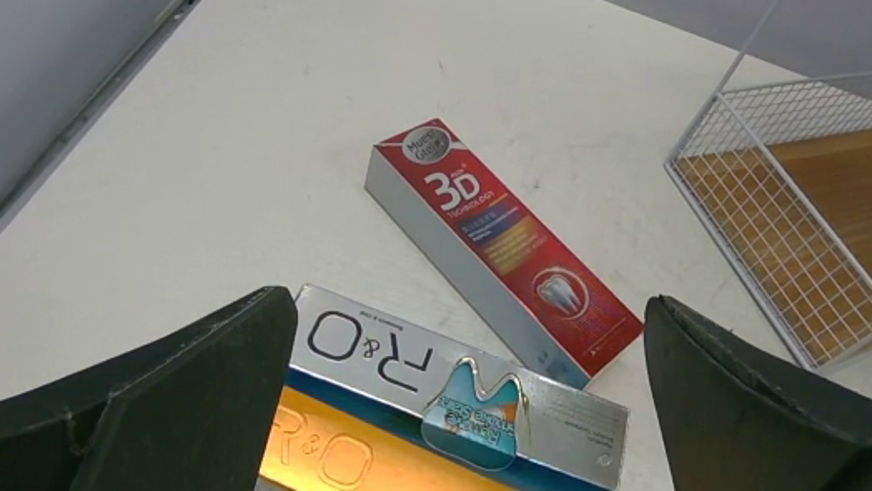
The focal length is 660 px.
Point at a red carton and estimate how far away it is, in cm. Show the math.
Location: (561, 320)
Endpoints: (383, 142), (605, 365)
Size in the image = sqrt((605 - 383)^2 + (365 - 142)^2) = 315 px
Actual size ≈ 18.9 cm
Depth = focal length * actual size / size in the image = 660 * 18.9 / 315 = 39.6 cm
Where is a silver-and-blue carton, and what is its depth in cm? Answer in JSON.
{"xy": [543, 436], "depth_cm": 32.4}
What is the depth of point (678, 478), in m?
0.124
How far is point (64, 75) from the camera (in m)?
0.443
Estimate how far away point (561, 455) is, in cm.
32.1
